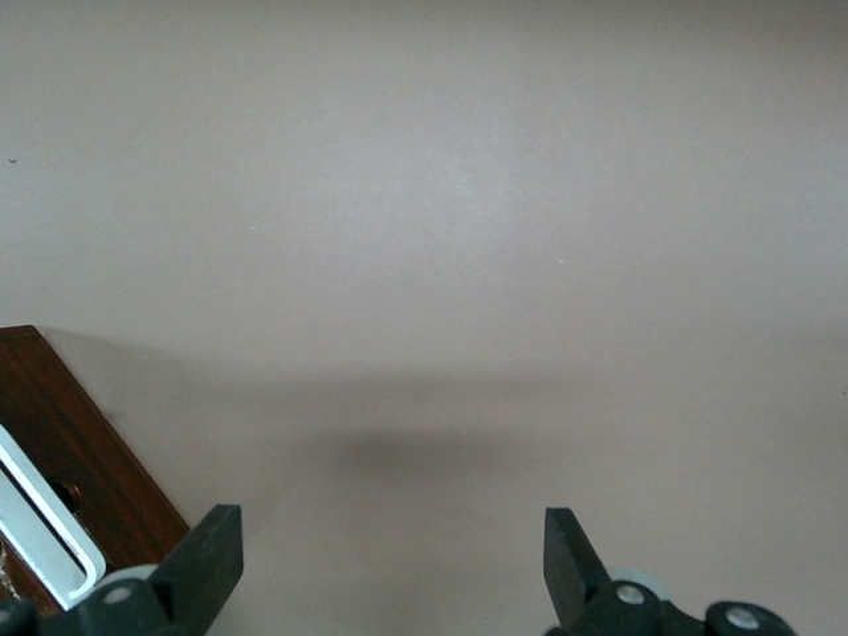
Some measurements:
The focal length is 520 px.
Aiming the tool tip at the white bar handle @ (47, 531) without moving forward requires 0.30 m left and 0.16 m down.
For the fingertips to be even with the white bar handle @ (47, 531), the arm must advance 0.23 m.
